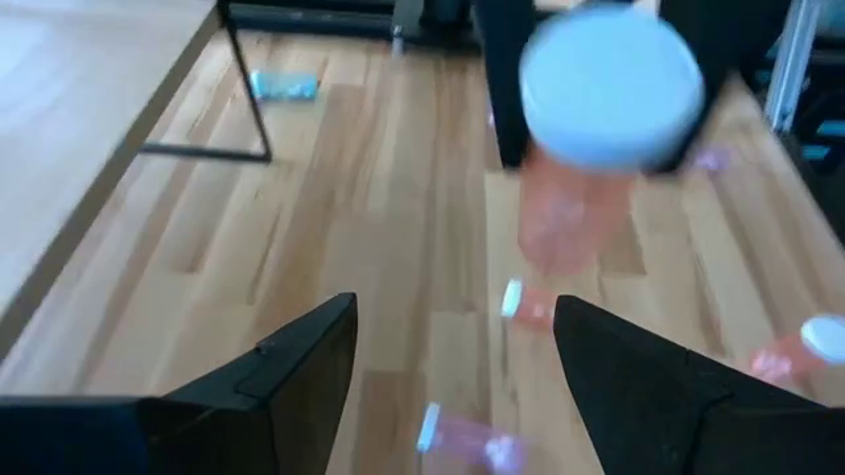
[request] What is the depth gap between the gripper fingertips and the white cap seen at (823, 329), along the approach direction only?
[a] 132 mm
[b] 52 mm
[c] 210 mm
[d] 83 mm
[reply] [a] 132 mm
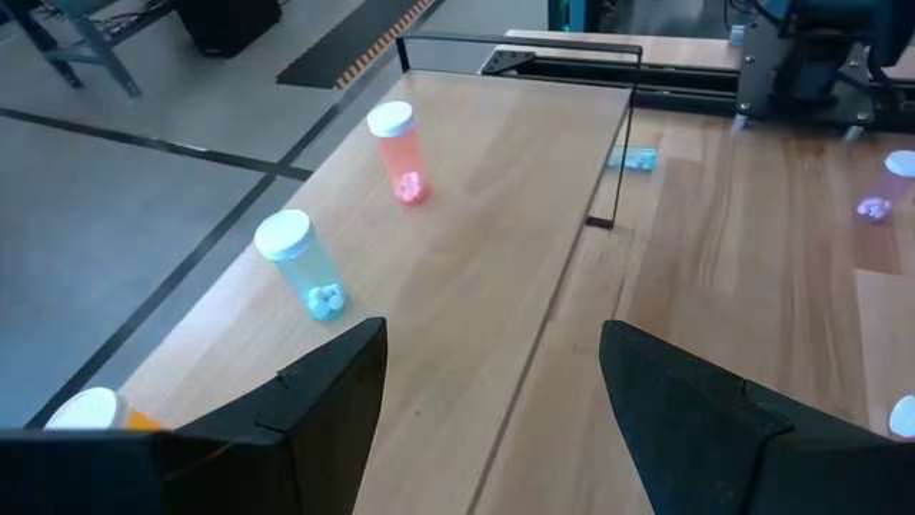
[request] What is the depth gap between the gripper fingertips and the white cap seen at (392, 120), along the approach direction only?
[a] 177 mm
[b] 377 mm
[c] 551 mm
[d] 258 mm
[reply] [a] 177 mm
